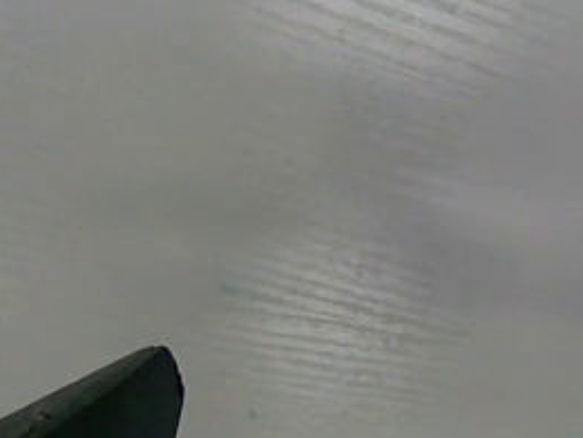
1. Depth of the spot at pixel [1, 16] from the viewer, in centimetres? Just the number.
19.4
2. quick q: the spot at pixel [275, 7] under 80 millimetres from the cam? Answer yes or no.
no
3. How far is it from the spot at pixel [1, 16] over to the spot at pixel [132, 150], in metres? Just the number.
0.037
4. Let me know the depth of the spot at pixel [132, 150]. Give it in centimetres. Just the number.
20.4
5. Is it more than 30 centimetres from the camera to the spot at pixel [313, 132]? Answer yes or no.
no
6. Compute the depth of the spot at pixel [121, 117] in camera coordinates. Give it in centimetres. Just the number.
20.2
